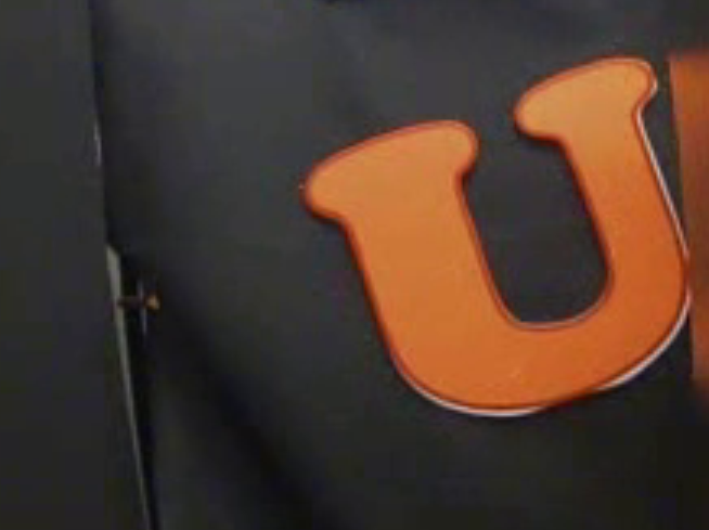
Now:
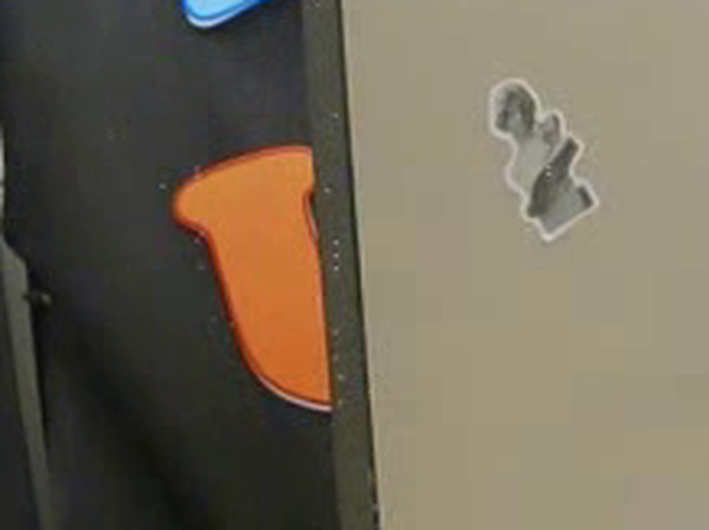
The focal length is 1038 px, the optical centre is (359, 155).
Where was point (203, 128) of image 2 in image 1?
[333, 106]
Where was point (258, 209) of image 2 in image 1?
[406, 192]
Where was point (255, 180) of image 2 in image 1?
[402, 160]
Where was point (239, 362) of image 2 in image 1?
[385, 367]
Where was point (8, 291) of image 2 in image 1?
[107, 295]
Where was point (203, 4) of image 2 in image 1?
out of view
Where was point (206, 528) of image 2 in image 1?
out of view
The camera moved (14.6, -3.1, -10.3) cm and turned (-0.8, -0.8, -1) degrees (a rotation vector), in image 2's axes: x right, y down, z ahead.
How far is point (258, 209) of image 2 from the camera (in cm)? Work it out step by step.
Match in image 1: (406, 192)
Lens distortion: too large to triangulate
Depth ≈ 98.3 cm
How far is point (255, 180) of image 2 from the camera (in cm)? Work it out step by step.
Match in image 1: (402, 160)
Lens distortion: small
Corrected for the turn = (402, 160) rotated by (0.8, 0.8, 1) degrees = (417, 146)
Disparity in x = 417 − 255 = 162 px
Pixels from centre = 417 − 359 = 58 px
Depth = (focal length × move right − pixels from centre × move ahead) ÷ disparity = (1038 × 14.6 − 58 × (-10.3)) ÷ 162 = (15154.8 − (-597.4)) ÷ 162 = 15752.2 ÷ 162 = 97.2 cm
